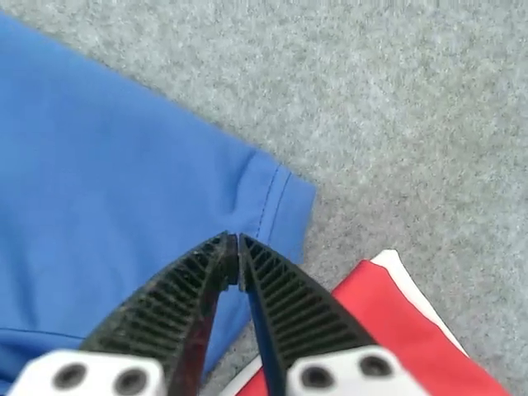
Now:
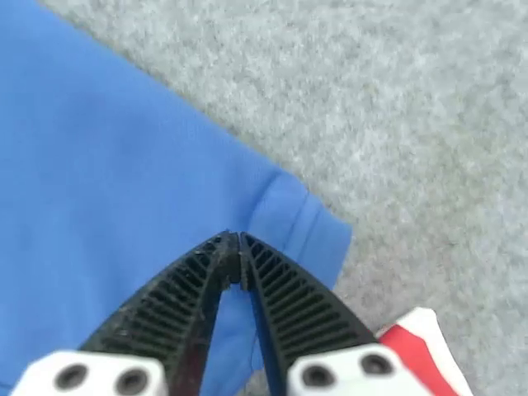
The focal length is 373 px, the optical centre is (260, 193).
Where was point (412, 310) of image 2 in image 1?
[379, 253]
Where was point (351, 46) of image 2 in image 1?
[299, 51]
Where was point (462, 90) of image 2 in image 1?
[392, 74]
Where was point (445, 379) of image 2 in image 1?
[411, 303]
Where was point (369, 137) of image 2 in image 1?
[324, 119]
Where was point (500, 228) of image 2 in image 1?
[442, 180]
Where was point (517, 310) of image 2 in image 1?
[471, 248]
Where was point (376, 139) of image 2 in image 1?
[330, 120]
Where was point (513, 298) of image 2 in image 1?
[465, 238]
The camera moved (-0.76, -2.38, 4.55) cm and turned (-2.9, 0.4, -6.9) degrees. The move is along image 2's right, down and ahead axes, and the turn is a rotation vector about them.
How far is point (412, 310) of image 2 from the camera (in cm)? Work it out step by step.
Match in image 1: (379, 253)
Lens distortion: small
Without the rotation = (379, 253) rotated by (2.9, -0.4, 6.9) degrees = (368, 247)
Parallax in y = 247 - 310 = -63 px
Pixels from centre = 247 - 193 = 54 px
Depth = (focal length * move down - pixels from centre * move ahead) / parallax = (373 * (-2.38) - 54 * 4.55) / (-63) = (-887.74 - 245.7) / (-63) = -1133.44 / (-63) = 18.0 cm
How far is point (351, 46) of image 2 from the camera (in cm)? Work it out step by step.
Match in image 1: (299, 51)
Lens distortion: small
Without the rotation = (299, 51) rotated by (2.9, -0.4, 6.9) degrees = (315, 35)
Parallax in x = 315 - 351 = -36 px
Pixels from centre = 315 - 260 = 55 px
Depth = (focal length * move right - pixels from centre * move ahead) / parallax = (373 * (-0.76) - 55 * 4.55) / (-36) = (-283.48 - 250.25) / (-36) = -533.73 / (-36) = 14.8 cm
